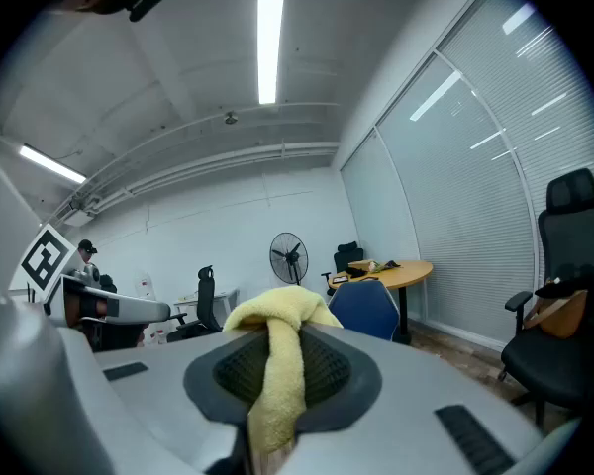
Pixel (390, 306) sits 72 cm from the camera.
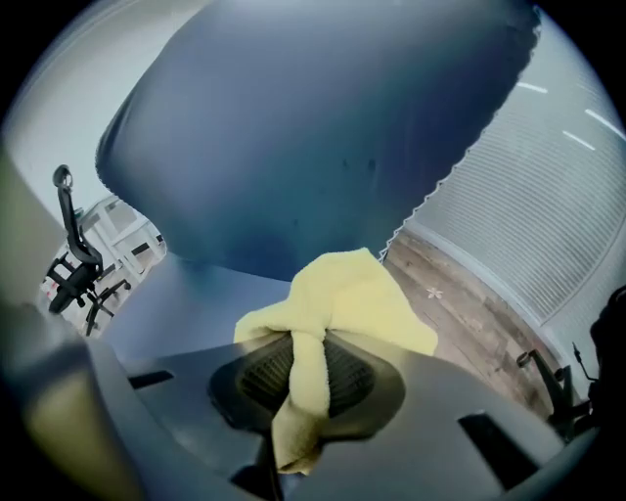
Pixel (205, 354) sits 5 cm from the camera.
